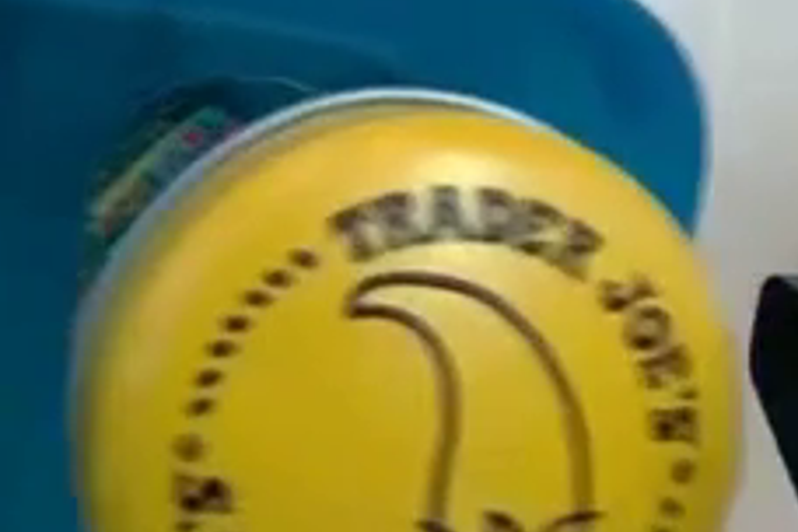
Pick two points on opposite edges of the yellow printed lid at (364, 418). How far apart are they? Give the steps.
Actual size ≈ 4.7 cm
Opposite edges: (75, 418), (736, 418)
Apparent size = 736 − 75 = 661 px
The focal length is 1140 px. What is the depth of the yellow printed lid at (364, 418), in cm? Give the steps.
Depth = focal length × actual size ÷ apparent size = 1140 × 4.7 ÷ 661 = 8.1 cm
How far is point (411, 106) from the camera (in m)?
0.080
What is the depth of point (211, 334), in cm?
7.5
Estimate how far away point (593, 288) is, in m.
0.078
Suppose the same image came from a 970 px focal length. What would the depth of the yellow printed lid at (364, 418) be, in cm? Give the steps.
Depth = focal length × actual size ÷ apparent size = 970 × 4.7 ÷ 661 = 6.9 cm
